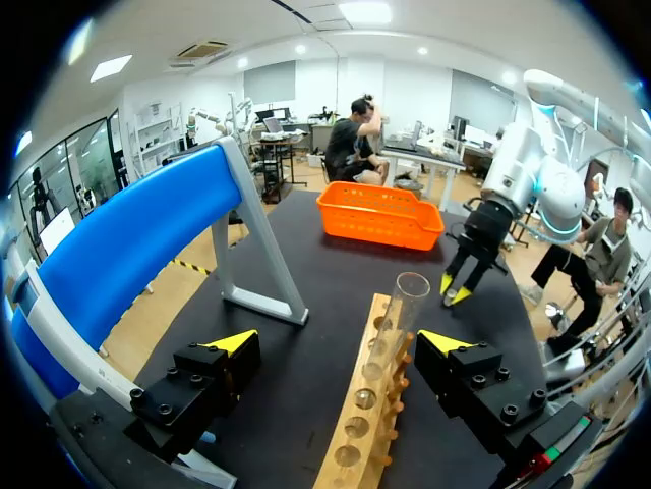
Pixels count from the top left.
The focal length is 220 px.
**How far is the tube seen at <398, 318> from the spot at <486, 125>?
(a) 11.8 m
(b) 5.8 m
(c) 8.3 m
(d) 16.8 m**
(b)

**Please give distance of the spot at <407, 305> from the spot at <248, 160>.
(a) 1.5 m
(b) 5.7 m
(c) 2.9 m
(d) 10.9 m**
(c)

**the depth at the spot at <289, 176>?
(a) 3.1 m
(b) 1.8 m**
(a)

